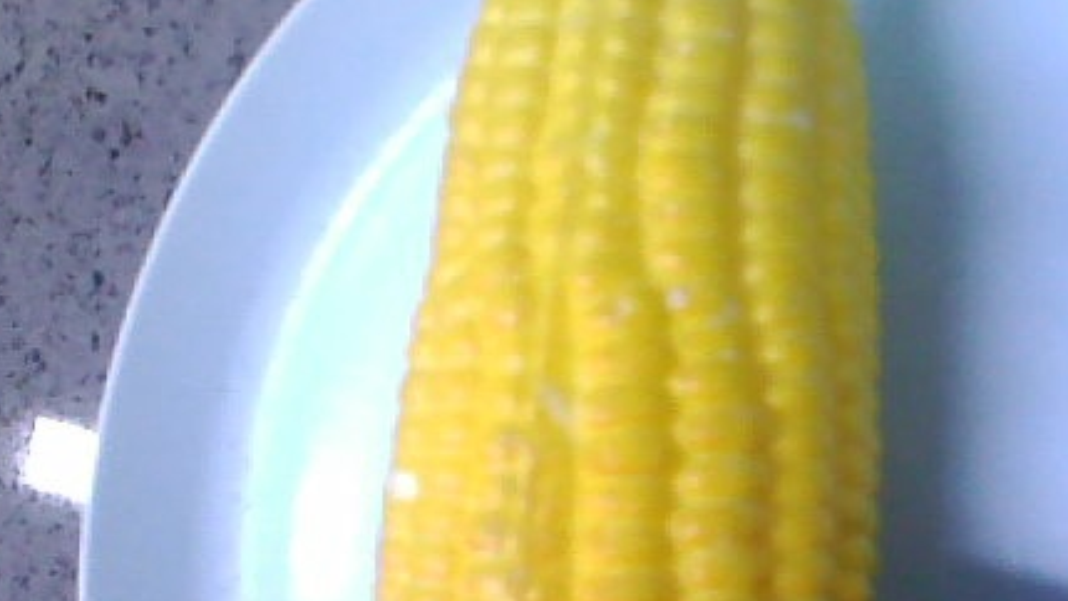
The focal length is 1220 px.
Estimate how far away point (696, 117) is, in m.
0.109
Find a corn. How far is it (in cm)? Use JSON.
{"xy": [629, 510], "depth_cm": 9.8}
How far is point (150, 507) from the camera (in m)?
0.182
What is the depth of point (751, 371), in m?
0.103
